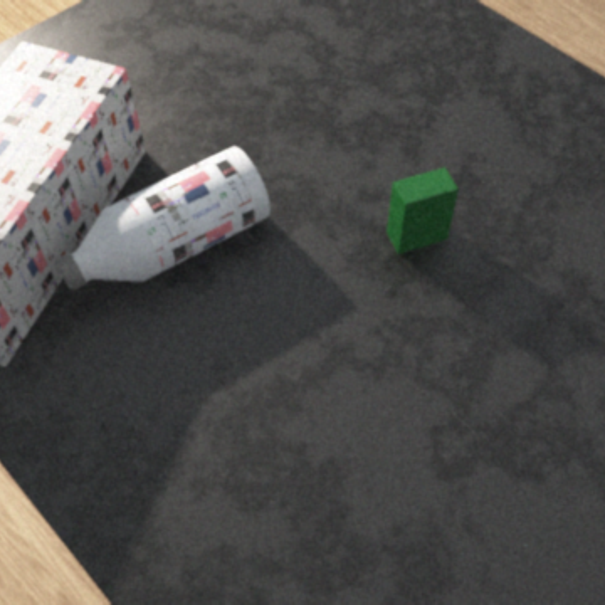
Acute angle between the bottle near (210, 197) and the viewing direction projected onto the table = 57 deg
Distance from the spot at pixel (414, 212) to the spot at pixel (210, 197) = 172mm
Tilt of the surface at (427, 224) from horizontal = 90 deg
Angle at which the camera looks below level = 57 deg
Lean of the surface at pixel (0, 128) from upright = 90 deg
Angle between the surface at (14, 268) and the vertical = 0 deg
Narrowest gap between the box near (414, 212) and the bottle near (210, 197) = 105mm
